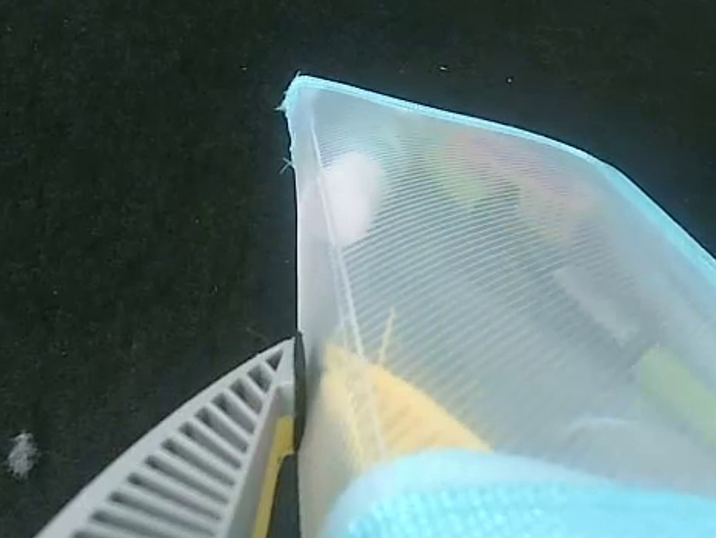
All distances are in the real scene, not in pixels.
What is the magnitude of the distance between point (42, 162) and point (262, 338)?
101 mm

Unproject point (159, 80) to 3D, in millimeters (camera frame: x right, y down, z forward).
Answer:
(-76, -72, 272)

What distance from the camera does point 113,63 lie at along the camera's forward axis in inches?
10.67

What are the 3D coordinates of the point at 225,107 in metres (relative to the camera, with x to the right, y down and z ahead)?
(-0.051, -0.063, 0.272)

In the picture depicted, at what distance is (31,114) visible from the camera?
0.850ft

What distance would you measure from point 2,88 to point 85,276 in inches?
3.17

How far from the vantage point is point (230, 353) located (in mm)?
240

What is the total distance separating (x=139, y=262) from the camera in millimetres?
246

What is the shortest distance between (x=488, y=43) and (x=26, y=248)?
20.1cm

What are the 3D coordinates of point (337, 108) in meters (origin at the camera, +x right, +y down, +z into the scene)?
(-0.008, -0.061, 0.267)

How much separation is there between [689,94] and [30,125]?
273 mm

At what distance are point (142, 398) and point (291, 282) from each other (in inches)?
2.48

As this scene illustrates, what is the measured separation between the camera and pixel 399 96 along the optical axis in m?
0.286

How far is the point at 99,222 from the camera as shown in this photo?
0.249m

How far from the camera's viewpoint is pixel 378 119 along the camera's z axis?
0.878 ft

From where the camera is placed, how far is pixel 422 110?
275mm

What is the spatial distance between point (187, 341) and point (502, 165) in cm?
13.4

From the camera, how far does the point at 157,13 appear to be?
0.282 meters
